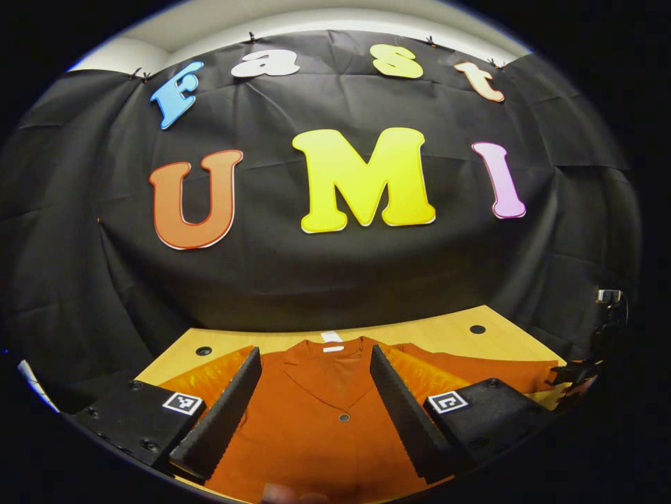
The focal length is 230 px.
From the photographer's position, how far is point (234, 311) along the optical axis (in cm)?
62.8

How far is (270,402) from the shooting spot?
0.349 m

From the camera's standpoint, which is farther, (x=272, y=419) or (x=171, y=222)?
(x=171, y=222)

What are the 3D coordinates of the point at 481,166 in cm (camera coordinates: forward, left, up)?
(56.4, -48.1, 31.6)

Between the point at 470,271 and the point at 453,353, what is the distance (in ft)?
0.978

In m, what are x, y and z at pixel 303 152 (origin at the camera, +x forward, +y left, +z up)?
(0.556, 0.083, 0.312)

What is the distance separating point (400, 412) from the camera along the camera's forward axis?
7.5cm

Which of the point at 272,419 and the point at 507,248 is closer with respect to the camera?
the point at 272,419

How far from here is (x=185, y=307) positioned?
62.6cm

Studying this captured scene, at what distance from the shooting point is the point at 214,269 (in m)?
0.581

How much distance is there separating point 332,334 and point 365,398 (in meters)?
0.309

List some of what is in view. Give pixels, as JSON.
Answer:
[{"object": "rust-orange collared shirt", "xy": [321, 428]}]

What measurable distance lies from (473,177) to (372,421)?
761mm

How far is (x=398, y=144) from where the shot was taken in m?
0.550

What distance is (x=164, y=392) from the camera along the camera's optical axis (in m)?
0.055

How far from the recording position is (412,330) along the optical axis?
0.624 meters

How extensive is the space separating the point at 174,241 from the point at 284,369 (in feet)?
1.747

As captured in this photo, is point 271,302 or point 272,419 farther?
point 271,302
